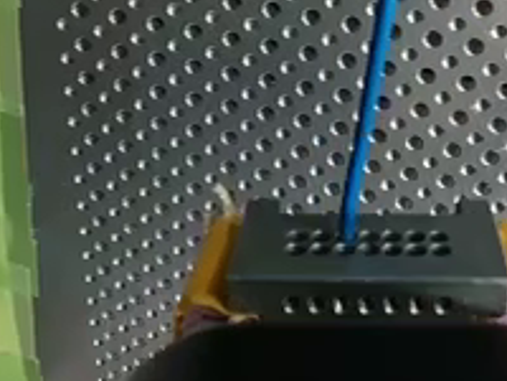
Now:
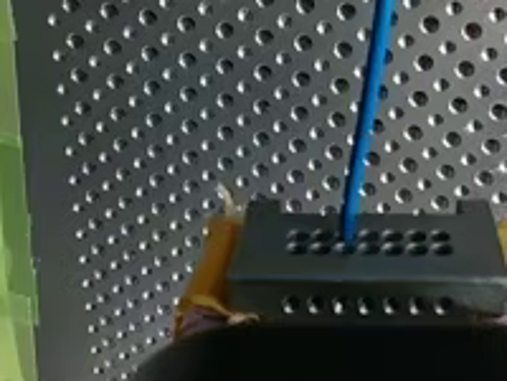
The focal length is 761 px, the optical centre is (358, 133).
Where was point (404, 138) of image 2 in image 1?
[410, 115]
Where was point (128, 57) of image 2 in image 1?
[132, 27]
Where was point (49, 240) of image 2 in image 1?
[50, 211]
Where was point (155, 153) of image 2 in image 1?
[159, 126]
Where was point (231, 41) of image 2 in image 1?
[238, 14]
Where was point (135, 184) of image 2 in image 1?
[138, 156]
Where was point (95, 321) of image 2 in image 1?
[94, 293]
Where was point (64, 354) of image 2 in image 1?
[63, 325]
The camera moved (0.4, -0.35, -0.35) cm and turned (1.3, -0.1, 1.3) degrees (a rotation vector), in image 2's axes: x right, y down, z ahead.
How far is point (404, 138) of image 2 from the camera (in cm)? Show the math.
Match in image 1: (410, 115)
Lens distortion: small
Corrected for the turn = (410, 115) rotated by (-1.3, 0.1, -1.3) degrees = (411, 131)
Parallax in x = 411 − 404 = 7 px, too small to triangulate
Estimated depth ≈ 39.4 cm
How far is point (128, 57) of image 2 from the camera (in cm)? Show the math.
Match in image 1: (132, 27)
Lens distortion: small
Corrected for the turn = (132, 27) rotated by (-1.3, 0.1, -1.3) degrees = (132, 50)
Parallax in y = 50 − 57 = -7 px, too small to triangulate
Estimated depth ≈ 39.7 cm
